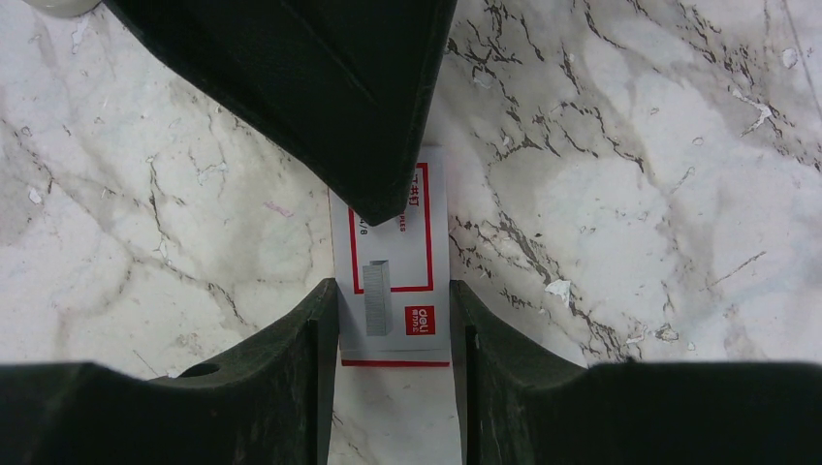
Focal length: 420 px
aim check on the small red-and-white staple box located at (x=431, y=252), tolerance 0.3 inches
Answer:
nope
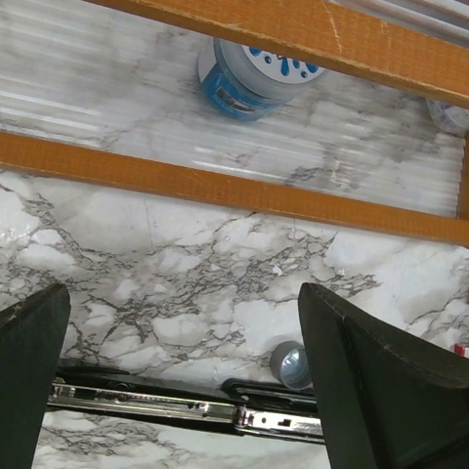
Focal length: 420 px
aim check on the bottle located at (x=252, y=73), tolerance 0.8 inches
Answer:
nope
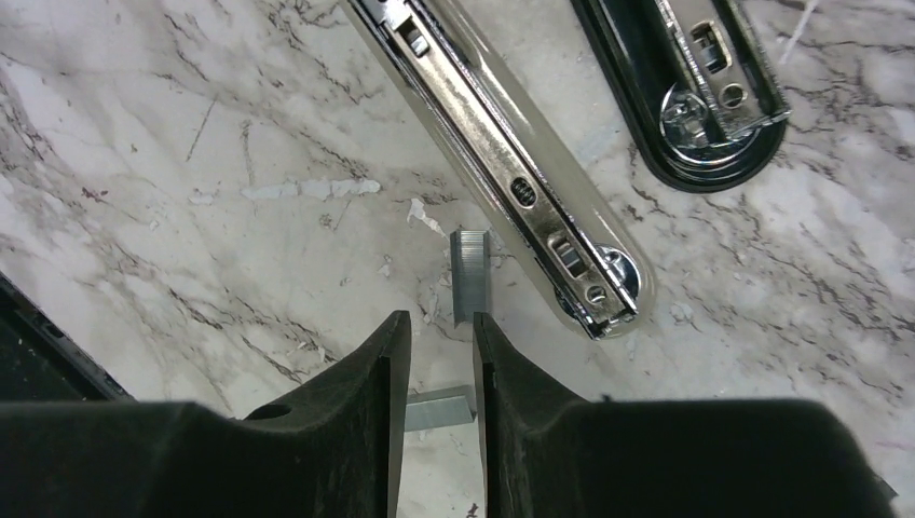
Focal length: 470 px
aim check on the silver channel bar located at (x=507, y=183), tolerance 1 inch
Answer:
nope
